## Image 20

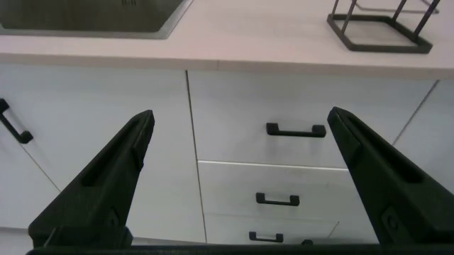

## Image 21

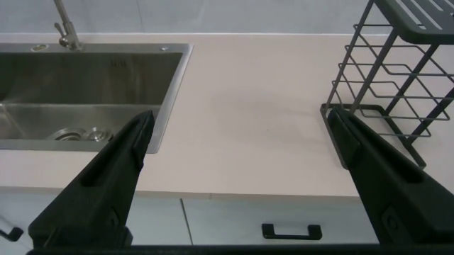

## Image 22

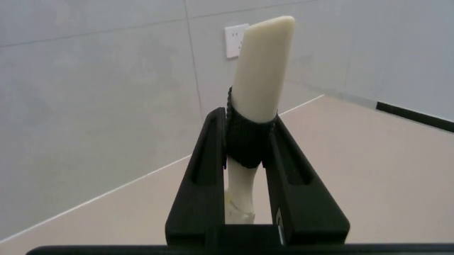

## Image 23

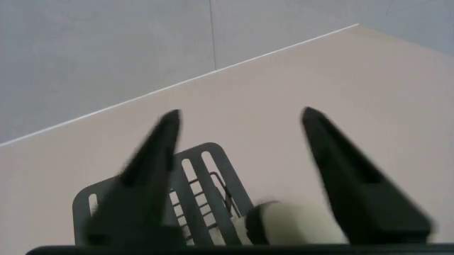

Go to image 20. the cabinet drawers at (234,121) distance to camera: 41 centimeters
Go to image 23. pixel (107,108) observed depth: 47 centimeters
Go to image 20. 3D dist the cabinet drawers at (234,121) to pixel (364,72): 21 centimeters
